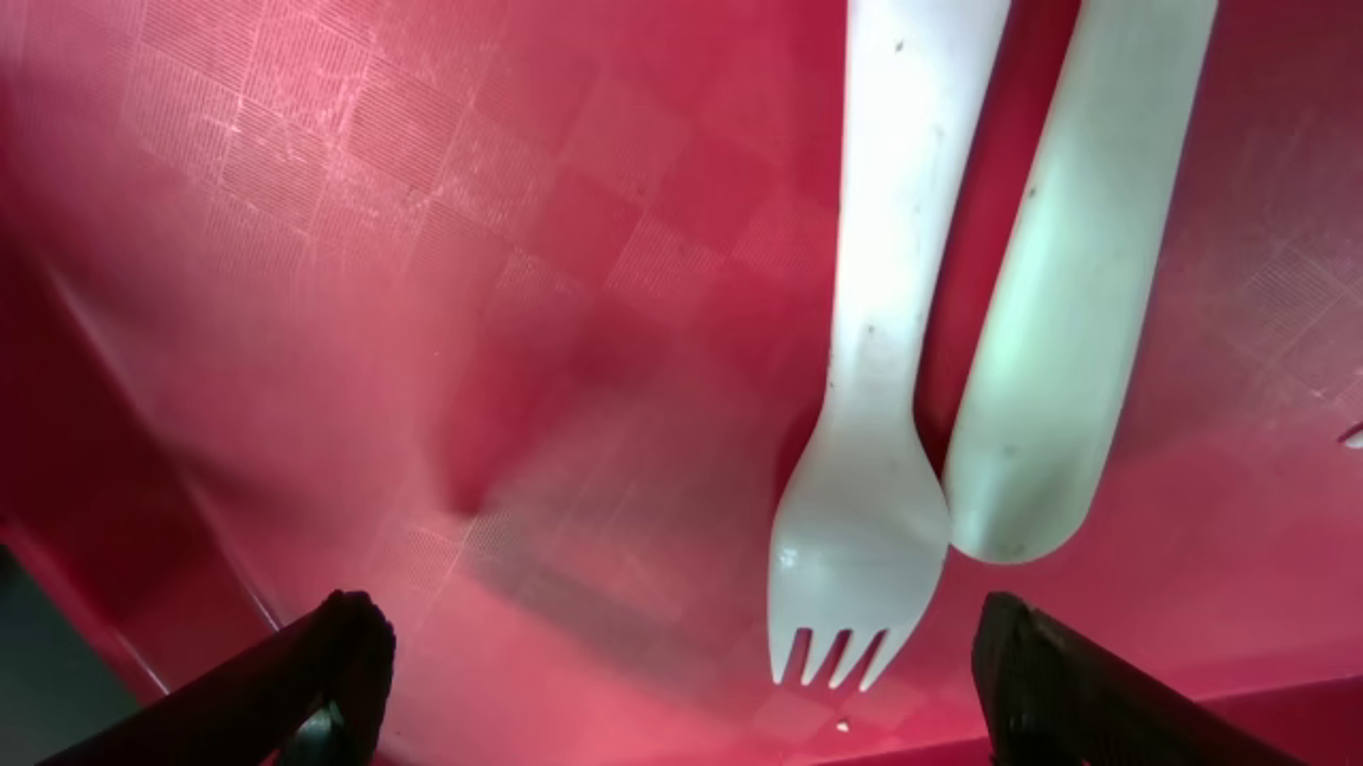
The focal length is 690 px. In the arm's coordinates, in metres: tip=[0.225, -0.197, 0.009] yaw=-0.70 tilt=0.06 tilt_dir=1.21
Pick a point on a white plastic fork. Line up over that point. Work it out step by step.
White plastic fork: pixel (872, 405)
Spot straight below the gripper: (680, 543)
Offset right in the image ≈ 0.026 m
Offset up in the image ≈ 0.030 m
Image right, in the arm's axes = (cos(yaw), sin(yaw)) = (cos(-0.70), sin(-0.70)) = (0.765, -0.644)
Image up, in the arm's axes = (-sin(yaw), cos(yaw)) = (0.644, 0.765)
Move = offset right × image right + offset up × image up = 0.026 × (0.765, -0.644) + 0.030 × (0.644, 0.765) = (0.039, 0.006) m
New position = tip + move = (0.225, -0.197) + (0.039, 0.006) = (0.264, -0.191) m
Distance to move = √(0.039² + 0.006²) = 0.039 m
Lined up to begin with (within 0.02 m)? 0.039 ≥ 0.02, so no
